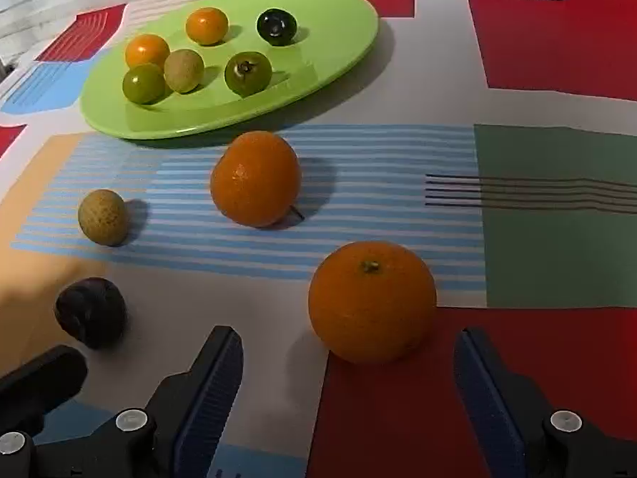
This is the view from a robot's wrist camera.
(1) From the camera's view, which side of the orange fruit at (370, 293) should you push, right or left, to slide it toward the small yellow fruit at (104, 222)?
A. right
B. left
Solution: A
(2) Does nudging the small yellow fruit at (104, 222) toward the left edge of the picture mean closing in on the orange fruit at (370, 293) sideways?
A. yes
B. no
Solution: B
